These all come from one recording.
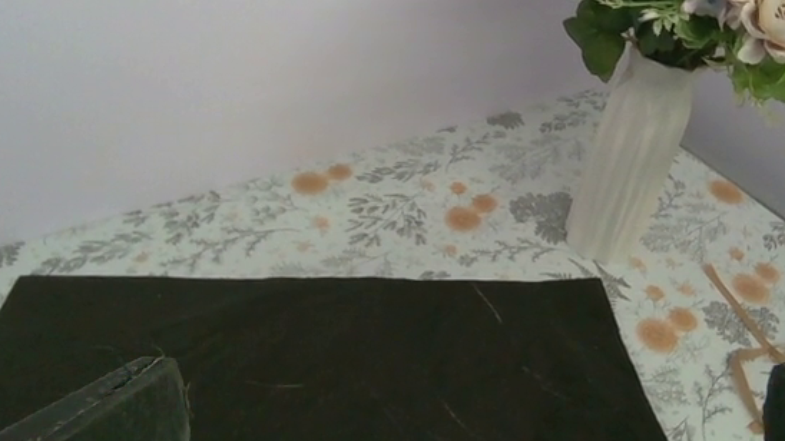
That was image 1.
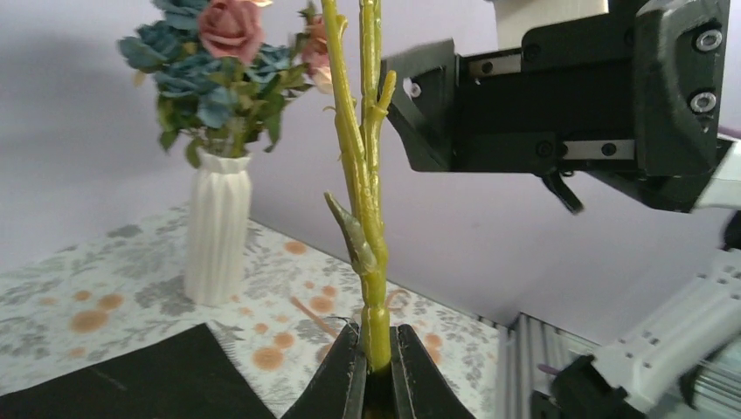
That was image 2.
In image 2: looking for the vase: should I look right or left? left
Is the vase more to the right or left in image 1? right
